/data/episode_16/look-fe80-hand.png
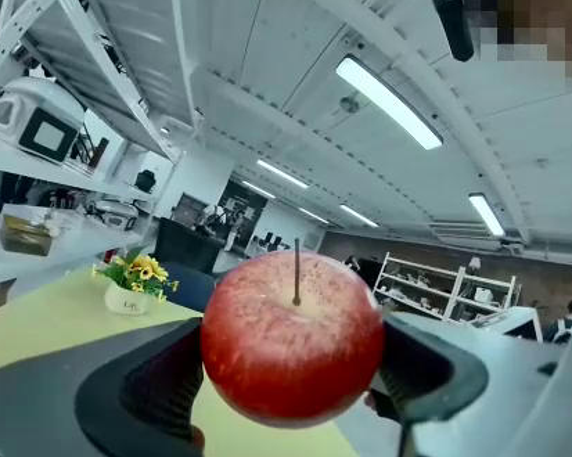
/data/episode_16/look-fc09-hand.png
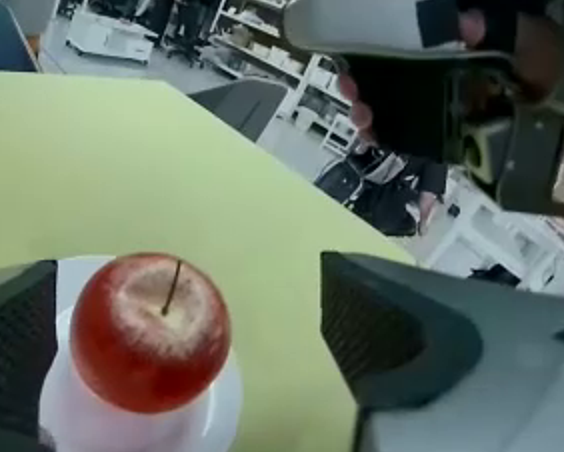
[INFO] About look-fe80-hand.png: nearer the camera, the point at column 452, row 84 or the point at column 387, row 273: The point at column 452, row 84
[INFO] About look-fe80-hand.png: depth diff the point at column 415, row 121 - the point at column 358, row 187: -2.69 metres
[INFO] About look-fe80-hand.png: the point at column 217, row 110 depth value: 3.44 metres
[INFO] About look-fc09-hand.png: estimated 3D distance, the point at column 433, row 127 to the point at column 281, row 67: 4.56 metres
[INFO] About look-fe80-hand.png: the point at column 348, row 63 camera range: 1.25 metres
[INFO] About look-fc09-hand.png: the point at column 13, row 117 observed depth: 0.24 metres
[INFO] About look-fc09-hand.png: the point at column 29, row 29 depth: 0.89 metres
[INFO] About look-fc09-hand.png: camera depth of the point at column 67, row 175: 0.24 metres
